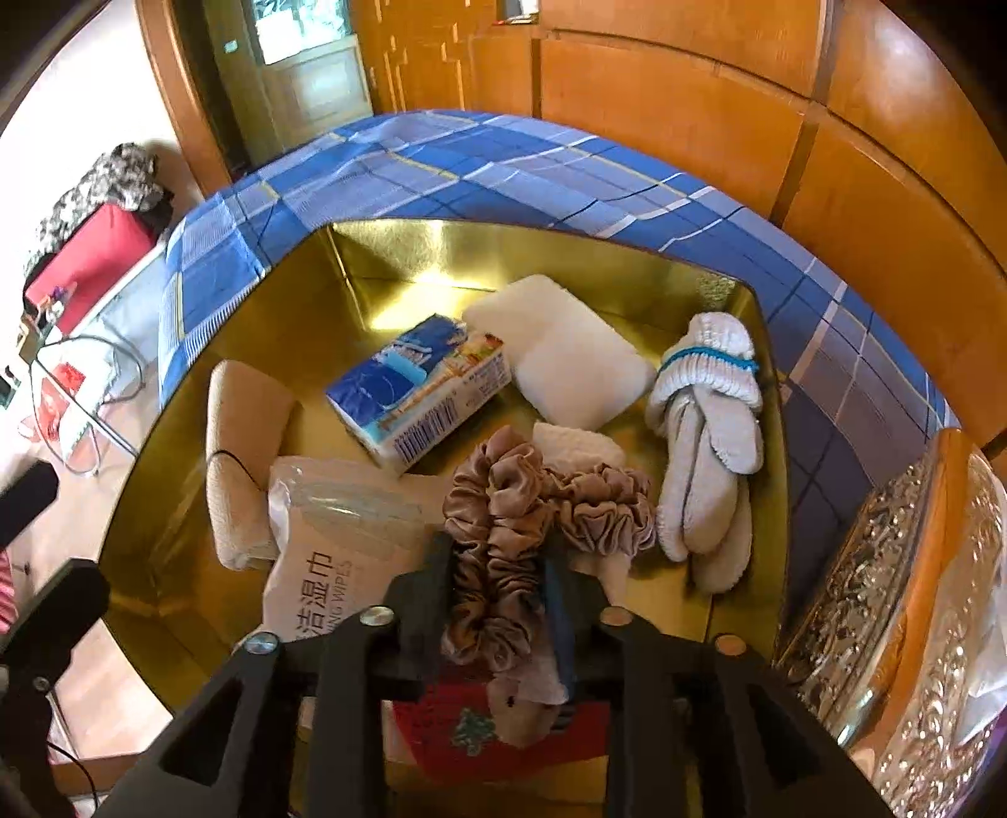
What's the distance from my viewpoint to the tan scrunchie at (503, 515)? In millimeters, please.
115 millimeters
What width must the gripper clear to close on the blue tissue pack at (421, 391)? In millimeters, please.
72 millimeters
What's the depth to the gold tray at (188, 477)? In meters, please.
0.173 meters
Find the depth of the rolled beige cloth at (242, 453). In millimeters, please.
144 millimeters
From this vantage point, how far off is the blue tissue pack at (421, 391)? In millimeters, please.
158 millimeters
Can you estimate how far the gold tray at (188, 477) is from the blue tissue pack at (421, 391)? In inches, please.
6.0 inches
